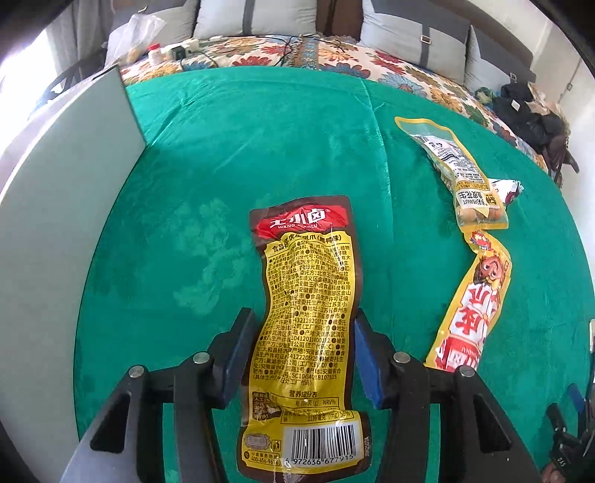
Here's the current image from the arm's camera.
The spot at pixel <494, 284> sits 4.9 inches from the camera.
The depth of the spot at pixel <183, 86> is 9.2 inches.
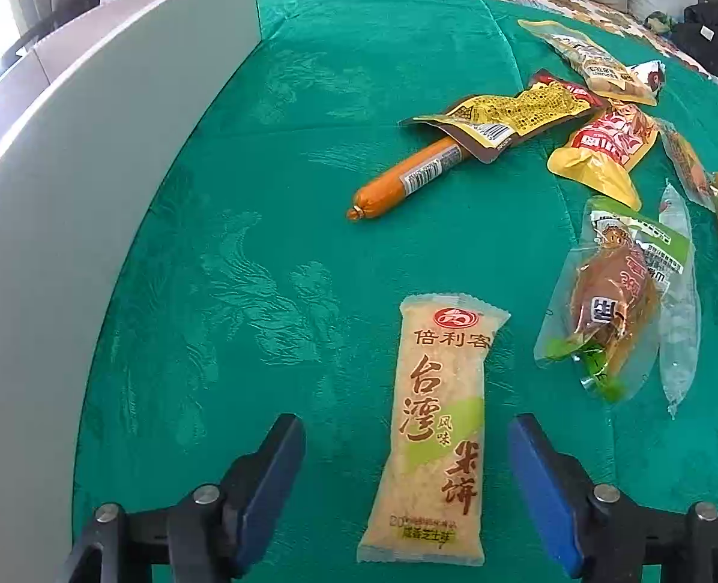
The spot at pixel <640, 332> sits 4.8 inches from the camera.
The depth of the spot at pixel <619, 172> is 6.6 inches.
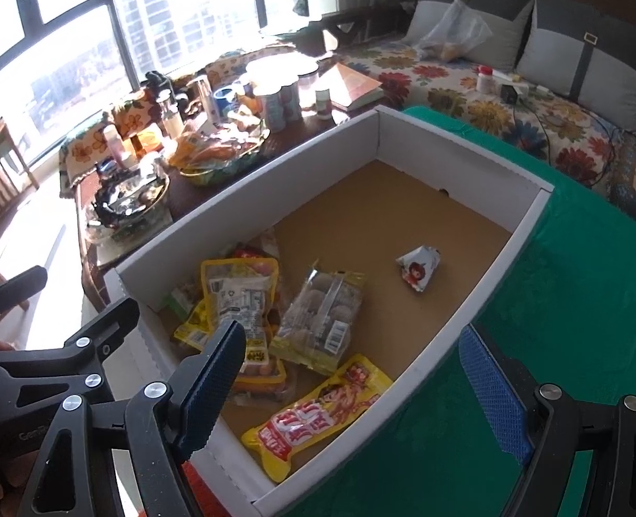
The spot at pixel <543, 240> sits 15.3 inches from the camera.
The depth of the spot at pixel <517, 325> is 12.7 inches.
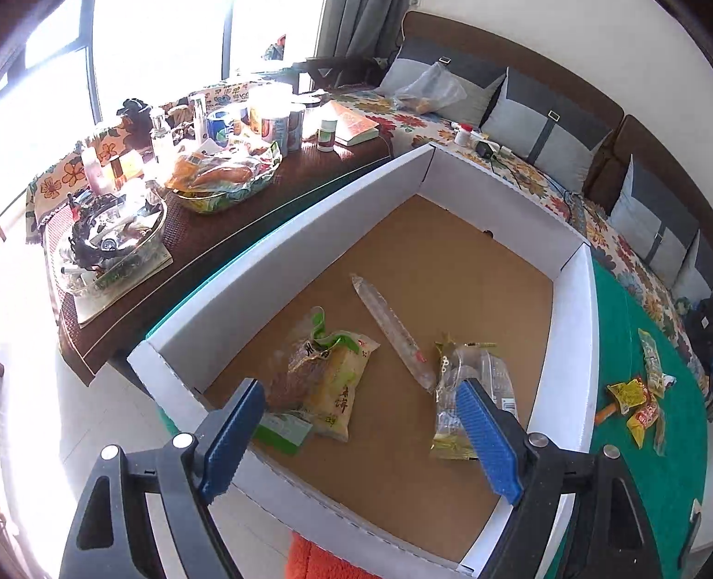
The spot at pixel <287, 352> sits 9.9 inches from the camera.
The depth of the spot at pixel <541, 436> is 2.6 inches.
